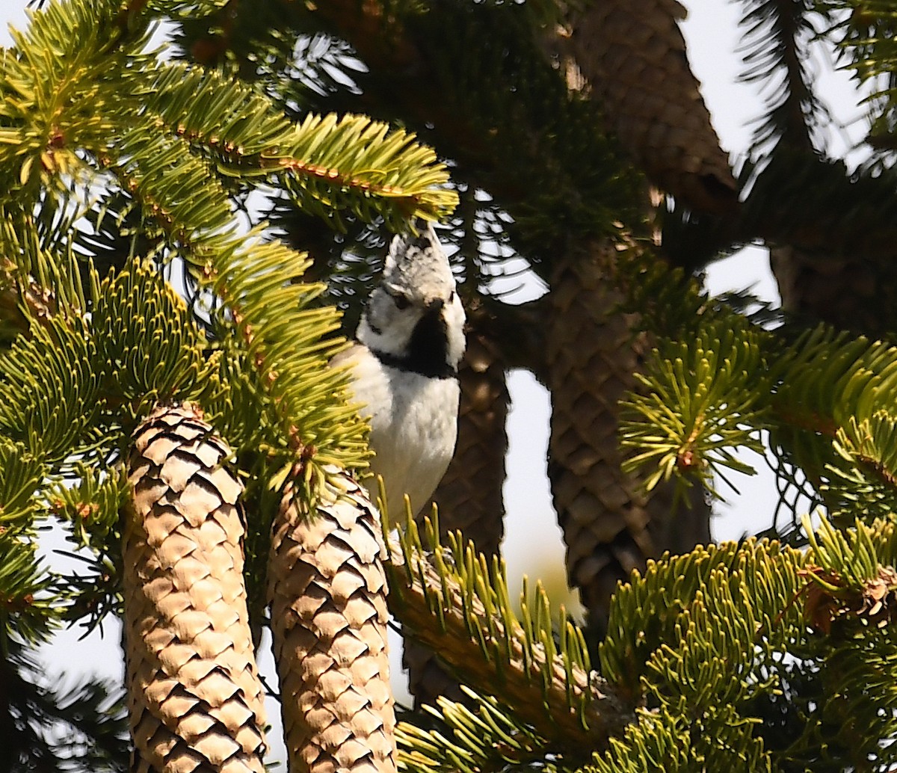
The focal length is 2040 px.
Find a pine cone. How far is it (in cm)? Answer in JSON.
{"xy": [593, 439], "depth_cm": 53.8}
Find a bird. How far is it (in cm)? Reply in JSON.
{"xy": [408, 371], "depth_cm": 62.7}
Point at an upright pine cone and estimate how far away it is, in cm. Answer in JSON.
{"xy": [469, 486], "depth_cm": 59.8}
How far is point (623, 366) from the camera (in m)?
0.542
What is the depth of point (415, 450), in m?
0.604
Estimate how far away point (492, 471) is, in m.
0.600
